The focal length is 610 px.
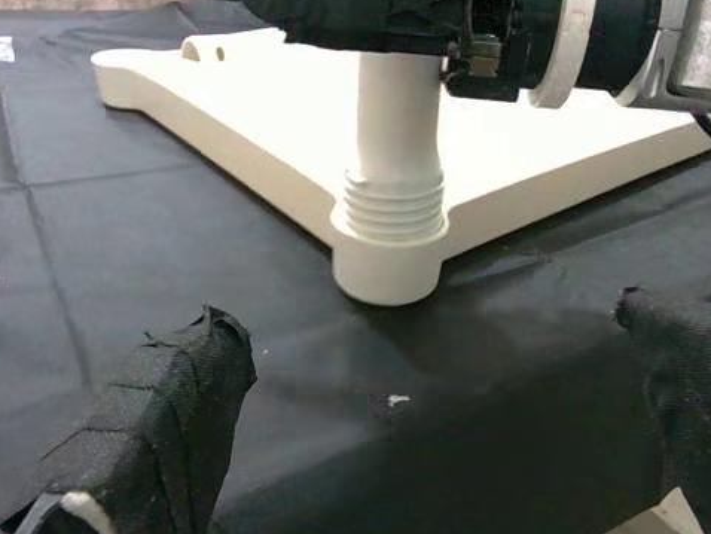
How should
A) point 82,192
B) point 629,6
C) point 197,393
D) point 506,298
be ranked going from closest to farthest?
point 197,393, point 629,6, point 506,298, point 82,192

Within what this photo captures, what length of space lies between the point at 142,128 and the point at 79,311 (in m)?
0.233

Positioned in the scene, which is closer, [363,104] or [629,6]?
[629,6]

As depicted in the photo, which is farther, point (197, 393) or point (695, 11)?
point (695, 11)

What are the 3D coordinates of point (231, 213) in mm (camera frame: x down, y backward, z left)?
(-32, -364, 73)

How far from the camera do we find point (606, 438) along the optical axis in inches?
10.78

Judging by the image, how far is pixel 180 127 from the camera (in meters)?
0.443

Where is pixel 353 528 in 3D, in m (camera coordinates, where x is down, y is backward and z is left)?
(0.095, -0.217, 0.001)

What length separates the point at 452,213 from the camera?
0.303 meters

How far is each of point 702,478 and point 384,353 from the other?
18.7cm

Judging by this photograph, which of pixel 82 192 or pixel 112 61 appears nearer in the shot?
pixel 82 192

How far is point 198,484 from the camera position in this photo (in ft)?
0.271

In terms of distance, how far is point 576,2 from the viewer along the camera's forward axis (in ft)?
0.593

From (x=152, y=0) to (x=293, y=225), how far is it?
985 millimetres

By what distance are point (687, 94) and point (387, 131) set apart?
0.110 m

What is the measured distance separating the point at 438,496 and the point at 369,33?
172mm

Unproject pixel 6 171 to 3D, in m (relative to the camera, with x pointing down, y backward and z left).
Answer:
(-0.060, -0.395, 0.220)

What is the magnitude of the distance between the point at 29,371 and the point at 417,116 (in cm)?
18.3

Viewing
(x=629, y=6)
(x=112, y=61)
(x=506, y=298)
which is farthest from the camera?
(x=112, y=61)

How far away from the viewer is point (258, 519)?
0.199 meters

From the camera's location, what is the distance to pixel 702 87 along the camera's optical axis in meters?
0.195

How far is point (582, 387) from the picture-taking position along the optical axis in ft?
0.848

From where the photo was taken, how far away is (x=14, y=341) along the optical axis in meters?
0.260
